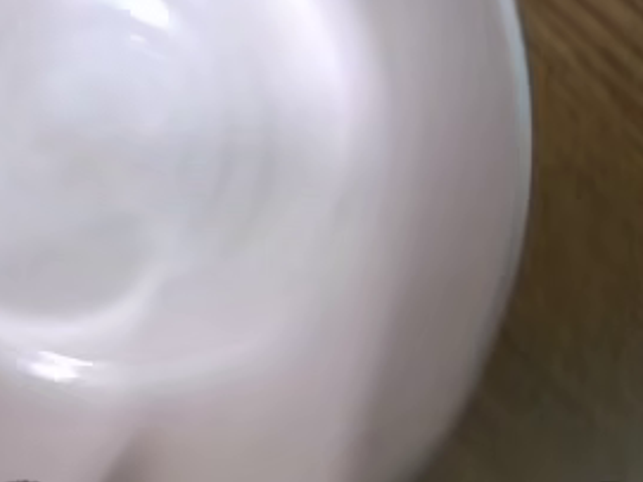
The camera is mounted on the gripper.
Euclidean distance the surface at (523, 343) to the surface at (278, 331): 47mm.
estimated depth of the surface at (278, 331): 145mm.
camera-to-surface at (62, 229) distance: 140mm.
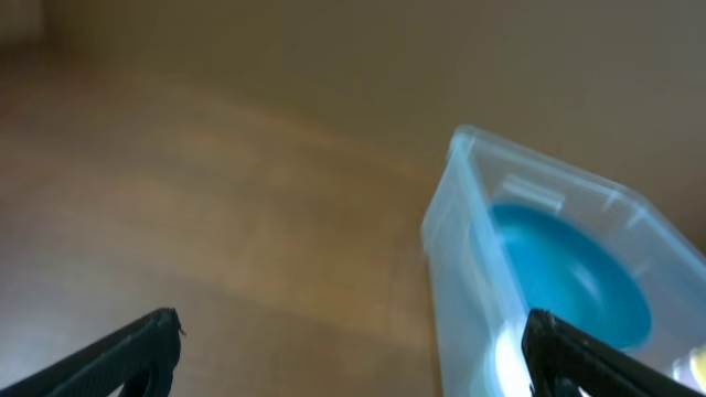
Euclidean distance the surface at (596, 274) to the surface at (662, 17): 369mm.
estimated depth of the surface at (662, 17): 488mm.
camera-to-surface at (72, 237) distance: 305mm.
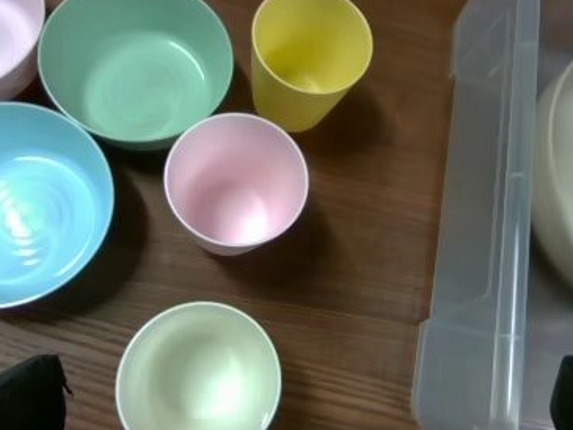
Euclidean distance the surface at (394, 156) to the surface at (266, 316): 156mm.
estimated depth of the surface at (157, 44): 378mm.
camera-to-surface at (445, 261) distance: 342mm.
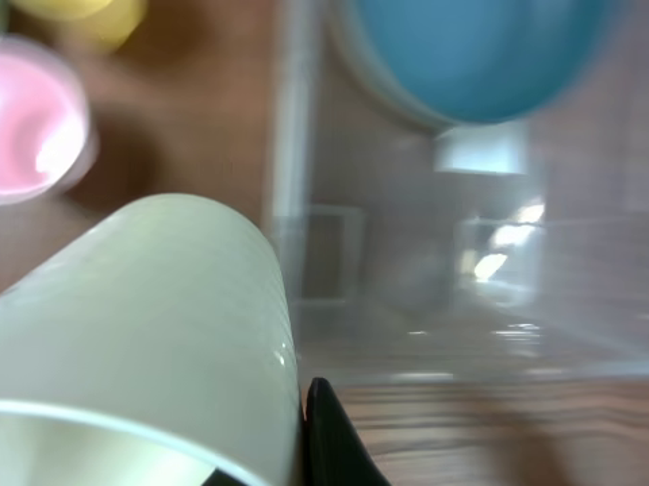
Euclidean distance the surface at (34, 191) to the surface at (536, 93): 329mm.
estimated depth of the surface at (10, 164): 270mm.
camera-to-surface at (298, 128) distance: 335mm.
